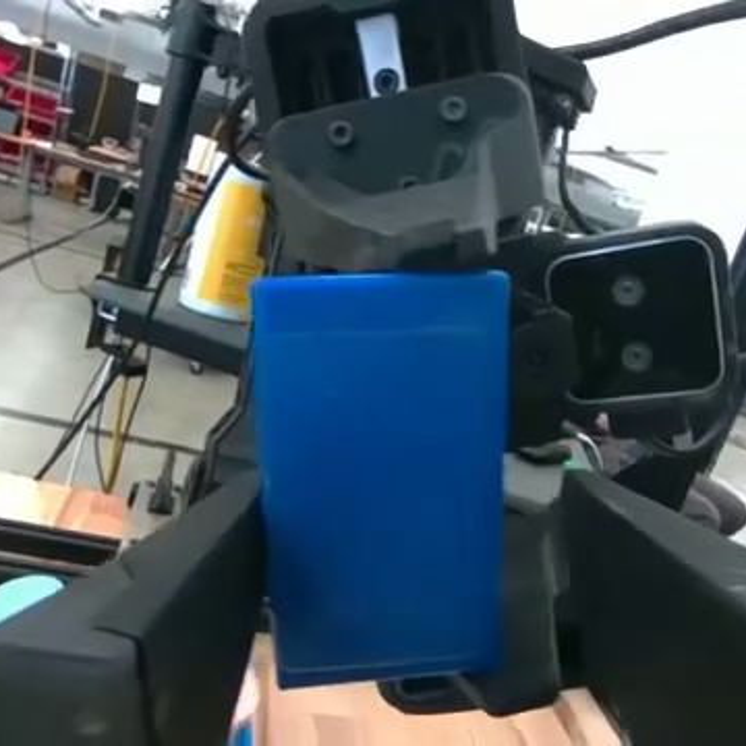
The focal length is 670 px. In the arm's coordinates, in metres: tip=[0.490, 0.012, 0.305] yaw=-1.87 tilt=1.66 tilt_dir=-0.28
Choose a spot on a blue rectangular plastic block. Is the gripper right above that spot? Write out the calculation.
Blue rectangular plastic block: pixel (380, 345)
Where the gripper would land: below the image
Offset right in the image ≈ -0.014 m
Offset up in the image ≈ -0.009 m, ignoring height (the point only appears above the landing spot because of the viewpoint)
Image right, in the arm's axes = (cos(yaw), sin(yaw)) = (cos(-1.87), sin(-1.87)) = (-0.295, -0.956)
Image up, in the arm's axes = (-sin(yaw), cos(yaw)) = (0.956, -0.295)
Move = offset right · image right + offset up · image up = -0.014 · (-0.295, -0.956) + (-0.009) · (0.956, -0.295) = (-0.004, 0.016) m
Target = tip + move = (0.490, 0.012) + (-0.004, 0.016) = (0.486, 0.028) m
Length of the move = √((-0.004)² + 0.016²) = 0.016 m
Lined up (within 0.02 m)? 0.016 < 0.02, so yes
